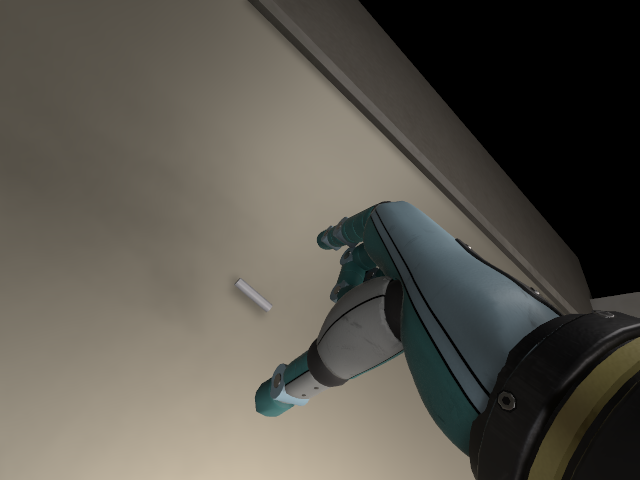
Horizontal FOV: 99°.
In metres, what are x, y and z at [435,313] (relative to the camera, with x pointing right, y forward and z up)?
(0.033, 0.077, -0.021)

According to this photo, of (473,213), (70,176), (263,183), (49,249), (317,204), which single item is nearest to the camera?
(49,249)

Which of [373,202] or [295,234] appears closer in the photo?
[295,234]

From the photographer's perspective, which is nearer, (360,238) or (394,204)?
(394,204)

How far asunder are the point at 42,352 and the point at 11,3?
12.60 inches

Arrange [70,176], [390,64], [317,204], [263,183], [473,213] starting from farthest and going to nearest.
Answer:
[390,64] → [473,213] → [317,204] → [263,183] → [70,176]

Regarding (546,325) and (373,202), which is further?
(373,202)

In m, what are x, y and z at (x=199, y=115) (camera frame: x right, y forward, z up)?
(-0.146, 0.332, 0.151)

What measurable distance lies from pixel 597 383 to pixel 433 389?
1.36 inches

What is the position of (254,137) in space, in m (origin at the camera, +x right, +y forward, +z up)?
(-0.089, 0.371, 0.139)

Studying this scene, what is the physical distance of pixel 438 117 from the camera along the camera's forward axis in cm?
338.1

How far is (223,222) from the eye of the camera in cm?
29.9

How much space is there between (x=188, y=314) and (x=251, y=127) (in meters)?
0.257

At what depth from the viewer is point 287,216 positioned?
35.4 centimetres

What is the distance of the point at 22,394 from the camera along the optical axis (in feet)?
0.571

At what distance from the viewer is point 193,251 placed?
0.269m

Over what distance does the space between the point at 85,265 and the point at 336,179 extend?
0.332 m

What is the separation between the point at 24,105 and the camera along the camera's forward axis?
23.1 cm

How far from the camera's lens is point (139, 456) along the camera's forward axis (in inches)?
7.66

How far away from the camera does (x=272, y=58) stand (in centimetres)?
46.1

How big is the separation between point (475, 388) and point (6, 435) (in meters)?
0.260

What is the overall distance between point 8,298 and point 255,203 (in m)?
0.215

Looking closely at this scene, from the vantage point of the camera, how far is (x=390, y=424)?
1.081 feet
